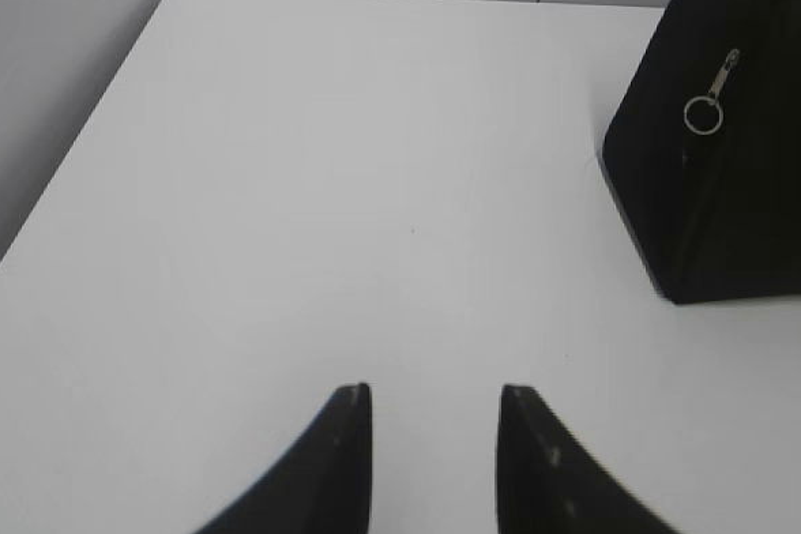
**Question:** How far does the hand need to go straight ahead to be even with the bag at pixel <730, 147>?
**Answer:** 10.2 in in the pointing direction.

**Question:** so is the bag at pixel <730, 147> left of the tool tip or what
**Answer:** Nope.

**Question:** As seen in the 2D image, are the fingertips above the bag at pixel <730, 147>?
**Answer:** Nope.

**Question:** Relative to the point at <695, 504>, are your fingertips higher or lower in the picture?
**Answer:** In the picture, the fingertips appear higher than the point at <695, 504>.

